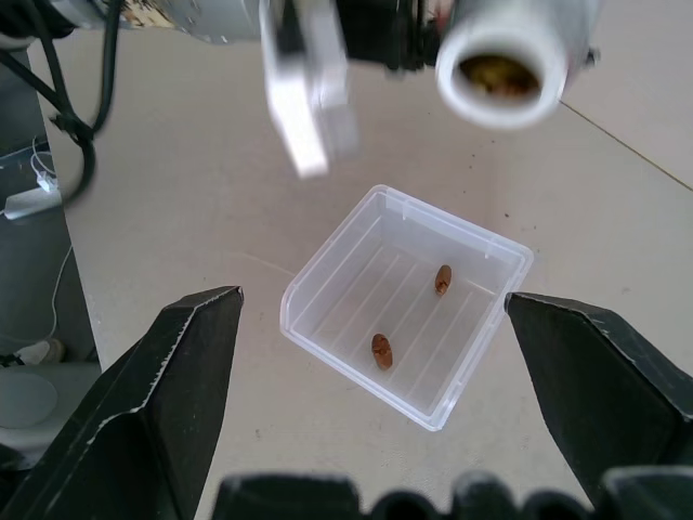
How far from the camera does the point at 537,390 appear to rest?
0.091m

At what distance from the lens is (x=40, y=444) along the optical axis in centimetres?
33.6

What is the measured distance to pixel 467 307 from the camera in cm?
27.0

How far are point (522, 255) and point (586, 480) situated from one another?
0.180 meters

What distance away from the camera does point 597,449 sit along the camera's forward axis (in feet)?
0.237

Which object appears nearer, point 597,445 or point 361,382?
point 597,445

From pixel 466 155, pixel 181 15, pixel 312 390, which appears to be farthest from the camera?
pixel 466 155

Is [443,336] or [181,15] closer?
[181,15]

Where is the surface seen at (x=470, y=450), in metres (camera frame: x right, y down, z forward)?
(0.068, 0.101, 0.224)

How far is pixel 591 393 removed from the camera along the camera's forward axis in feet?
0.240

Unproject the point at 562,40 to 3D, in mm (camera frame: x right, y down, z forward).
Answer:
(63, -62, 120)

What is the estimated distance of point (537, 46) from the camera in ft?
0.395

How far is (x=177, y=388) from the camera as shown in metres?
0.066

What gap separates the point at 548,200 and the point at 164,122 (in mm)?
325

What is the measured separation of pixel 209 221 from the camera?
1.047 feet

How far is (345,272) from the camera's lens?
0.904 feet

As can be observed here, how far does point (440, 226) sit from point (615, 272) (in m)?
0.119

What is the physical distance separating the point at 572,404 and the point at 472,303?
0.645 ft

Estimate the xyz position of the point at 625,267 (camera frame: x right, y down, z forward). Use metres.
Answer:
(0.182, 0.005, 0.272)

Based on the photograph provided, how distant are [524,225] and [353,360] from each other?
0.153m

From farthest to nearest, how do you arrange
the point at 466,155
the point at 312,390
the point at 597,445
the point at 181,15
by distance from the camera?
1. the point at 466,155
2. the point at 312,390
3. the point at 181,15
4. the point at 597,445

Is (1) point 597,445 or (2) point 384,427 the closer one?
(1) point 597,445
